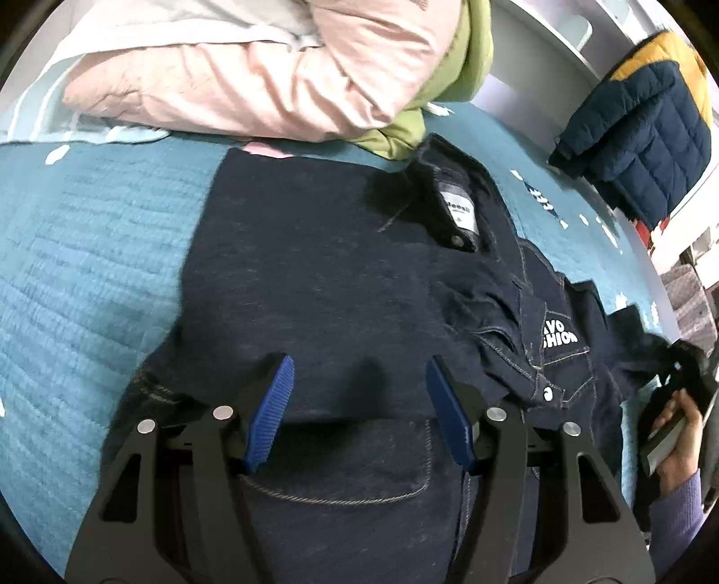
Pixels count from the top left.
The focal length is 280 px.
Checking: how far is pixel 494,77 from pixel 378,368 in millimetres?
The distance separating pixel 494,77 and pixel 378,368 is roughly 947 mm.
Pixel 298,86 farther than pixel 463,409 by in millimetres?
From the camera, pixel 298,86 is more distant than pixel 463,409 by 107 mm.
Compute the depth of pixel 262,415 in camera coordinates. Give it in millimetres.
The distance between the camera and pixel 262,415 comes out to 73 mm.
Camera-to-pixel 378,368 range in millimetres?
Pixel 378,368 appears at a camera distance of 141 mm.
